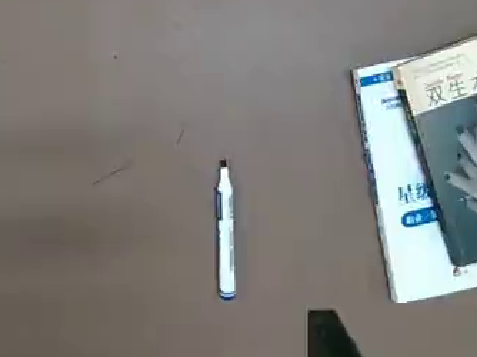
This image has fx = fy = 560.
forward reach from fingertips to the slim white marker pen: 0.38 m
the slim white marker pen lateral side relative to the gripper: right
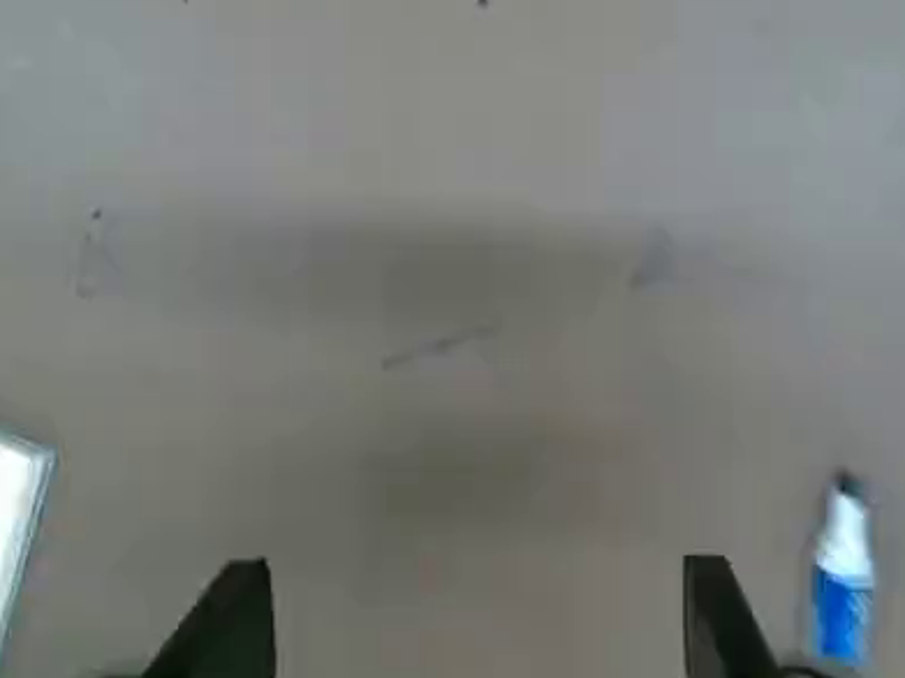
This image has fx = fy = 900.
forward reach from fingertips to the blue-and-white marker: 0.13 m
the blue-and-white marker lateral side relative to the gripper: right
